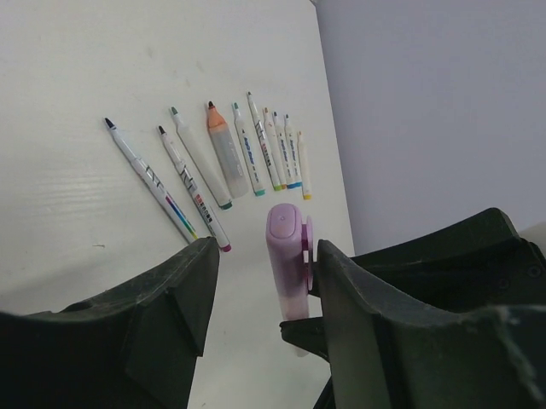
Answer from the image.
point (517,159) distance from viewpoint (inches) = 24.6
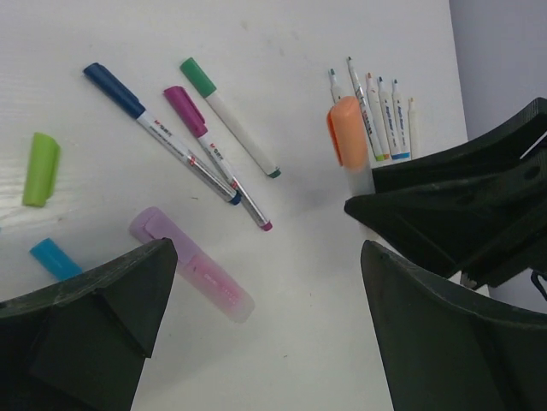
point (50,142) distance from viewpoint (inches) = 7.6
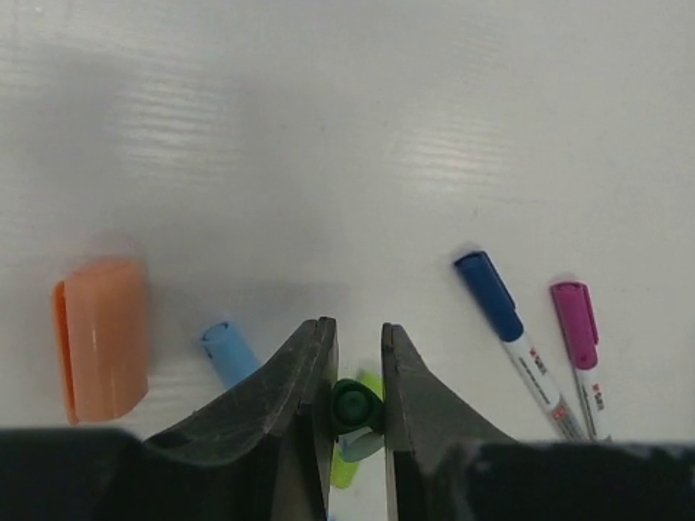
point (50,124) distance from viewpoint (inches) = 5.9
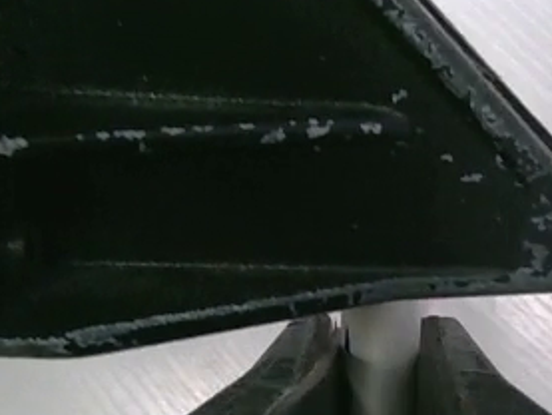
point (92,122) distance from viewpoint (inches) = 3.4
